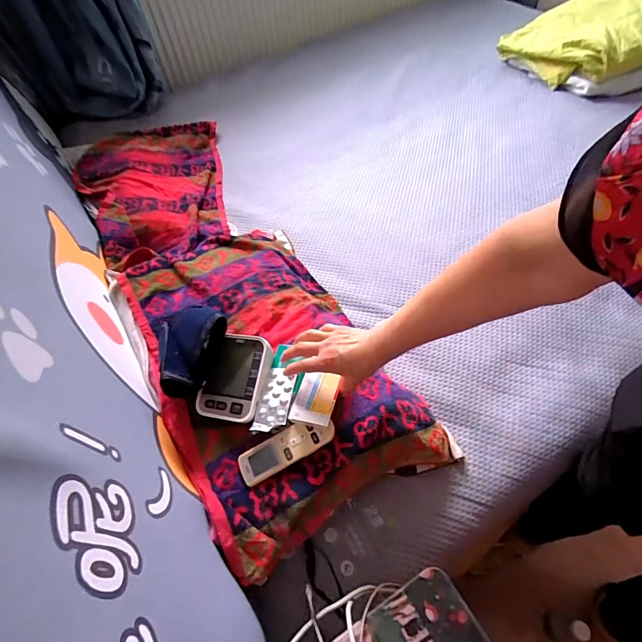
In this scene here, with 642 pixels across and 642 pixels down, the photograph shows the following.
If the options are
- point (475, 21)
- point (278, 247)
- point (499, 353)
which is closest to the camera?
point (499, 353)

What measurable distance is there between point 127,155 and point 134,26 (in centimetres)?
46.0

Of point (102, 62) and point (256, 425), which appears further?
point (102, 62)

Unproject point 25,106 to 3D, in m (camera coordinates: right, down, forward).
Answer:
(-0.861, -0.625, 1.113)

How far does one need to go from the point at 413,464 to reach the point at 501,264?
42.5cm

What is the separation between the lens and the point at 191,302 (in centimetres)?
78.7

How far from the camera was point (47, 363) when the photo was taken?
1.341 ft

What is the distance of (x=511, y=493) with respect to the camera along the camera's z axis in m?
0.681

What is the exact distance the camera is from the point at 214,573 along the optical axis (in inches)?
19.33

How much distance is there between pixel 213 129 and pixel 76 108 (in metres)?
0.482

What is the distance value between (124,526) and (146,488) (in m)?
0.089

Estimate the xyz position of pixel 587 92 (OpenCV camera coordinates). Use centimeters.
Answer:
(93.4, -79.9, 133.6)

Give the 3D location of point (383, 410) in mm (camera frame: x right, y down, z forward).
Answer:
(104, 148, 634)

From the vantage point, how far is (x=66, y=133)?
135.4cm

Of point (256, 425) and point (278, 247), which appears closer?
point (256, 425)

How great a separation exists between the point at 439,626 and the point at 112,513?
0.414m

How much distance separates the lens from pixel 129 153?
115.6 centimetres

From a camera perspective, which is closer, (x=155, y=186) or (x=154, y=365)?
(x=154, y=365)

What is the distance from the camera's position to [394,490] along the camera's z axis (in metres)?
0.672

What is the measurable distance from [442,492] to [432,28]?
1953mm

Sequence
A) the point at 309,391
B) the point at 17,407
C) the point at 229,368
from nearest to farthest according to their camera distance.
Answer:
the point at 17,407
the point at 309,391
the point at 229,368

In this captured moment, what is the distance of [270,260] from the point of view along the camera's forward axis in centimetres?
84.5

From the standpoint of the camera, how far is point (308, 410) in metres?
0.581
